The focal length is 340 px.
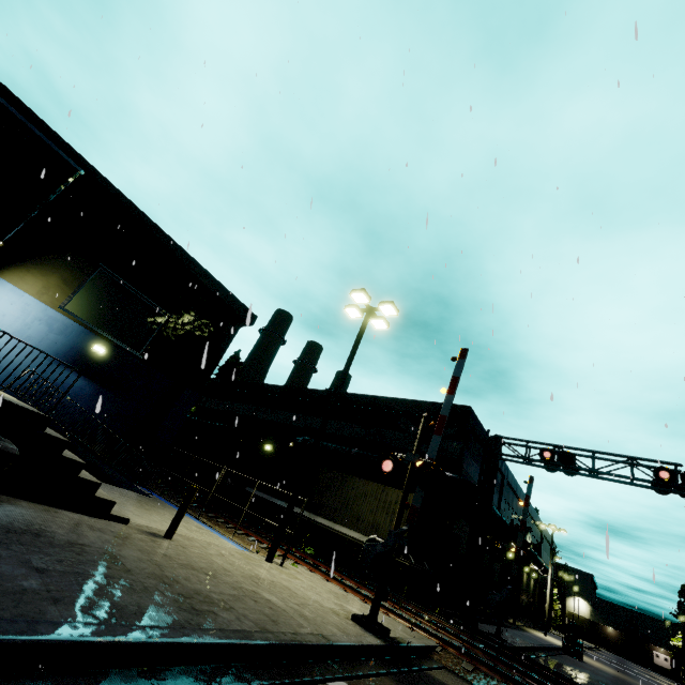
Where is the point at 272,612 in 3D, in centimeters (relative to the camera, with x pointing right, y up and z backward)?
(-121, -468, -593)

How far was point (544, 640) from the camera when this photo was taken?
2683 cm

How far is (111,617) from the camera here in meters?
3.61

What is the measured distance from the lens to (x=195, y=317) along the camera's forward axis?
19250mm

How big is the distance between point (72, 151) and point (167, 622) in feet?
57.8

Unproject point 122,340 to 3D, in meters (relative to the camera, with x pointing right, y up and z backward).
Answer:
(-10.62, 0.08, -16.53)

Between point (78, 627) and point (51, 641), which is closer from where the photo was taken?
point (51, 641)

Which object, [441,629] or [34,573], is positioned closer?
[34,573]

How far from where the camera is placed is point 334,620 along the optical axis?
23.4 ft

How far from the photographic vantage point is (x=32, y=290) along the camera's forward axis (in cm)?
1390

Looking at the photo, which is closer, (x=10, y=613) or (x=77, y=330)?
(x=10, y=613)

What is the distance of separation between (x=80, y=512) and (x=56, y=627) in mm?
4912

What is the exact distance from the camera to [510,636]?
1897cm

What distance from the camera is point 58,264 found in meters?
14.5

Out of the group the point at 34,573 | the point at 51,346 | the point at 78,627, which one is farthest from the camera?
the point at 51,346

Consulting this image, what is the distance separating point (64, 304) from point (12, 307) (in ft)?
5.48

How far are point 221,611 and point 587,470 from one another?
16.8 meters

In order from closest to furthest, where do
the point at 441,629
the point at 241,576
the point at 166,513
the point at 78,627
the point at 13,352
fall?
the point at 78,627 < the point at 241,576 < the point at 441,629 < the point at 166,513 < the point at 13,352

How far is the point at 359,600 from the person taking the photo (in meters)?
10.4

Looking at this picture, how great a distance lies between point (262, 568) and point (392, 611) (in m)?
4.15

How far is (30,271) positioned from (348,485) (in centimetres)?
1709

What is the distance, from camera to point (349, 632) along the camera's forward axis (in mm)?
6742

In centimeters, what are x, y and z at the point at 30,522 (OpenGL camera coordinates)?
(-481, -278, -529)
